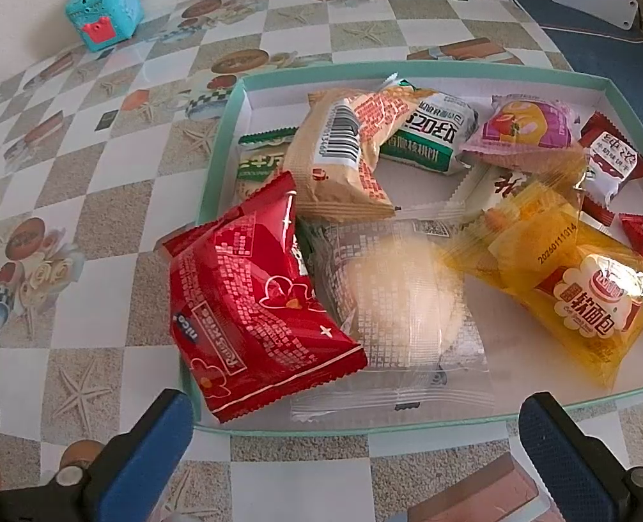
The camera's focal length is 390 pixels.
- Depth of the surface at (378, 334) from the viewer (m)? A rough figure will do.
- 0.15 metres
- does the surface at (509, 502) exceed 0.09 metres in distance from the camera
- yes
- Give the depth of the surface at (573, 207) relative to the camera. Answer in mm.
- 130 millimetres
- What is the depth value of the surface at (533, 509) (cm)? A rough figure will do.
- 13 centimetres
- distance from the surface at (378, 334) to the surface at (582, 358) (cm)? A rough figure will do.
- 10 centimetres
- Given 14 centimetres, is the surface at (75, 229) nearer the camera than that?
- no
